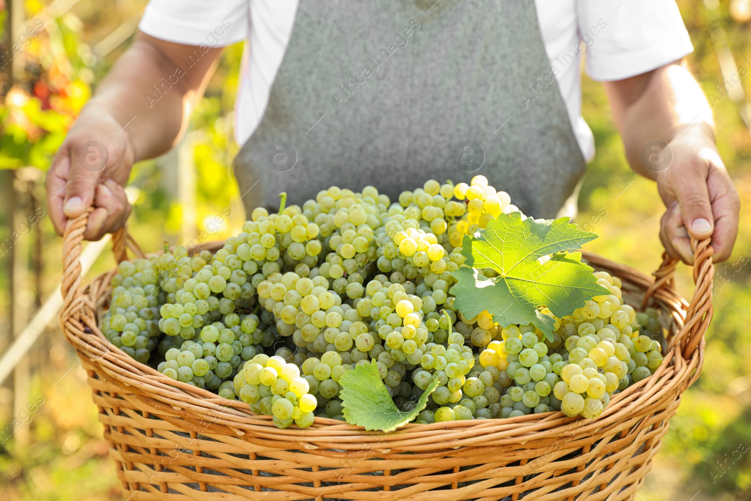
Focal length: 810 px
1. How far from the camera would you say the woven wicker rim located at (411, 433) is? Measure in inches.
26.1
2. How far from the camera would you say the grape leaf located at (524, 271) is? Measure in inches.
30.3
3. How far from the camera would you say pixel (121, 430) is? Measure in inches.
30.0
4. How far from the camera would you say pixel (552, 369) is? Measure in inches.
28.6
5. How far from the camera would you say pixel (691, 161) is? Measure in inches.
32.3
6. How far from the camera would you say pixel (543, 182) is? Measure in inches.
40.0
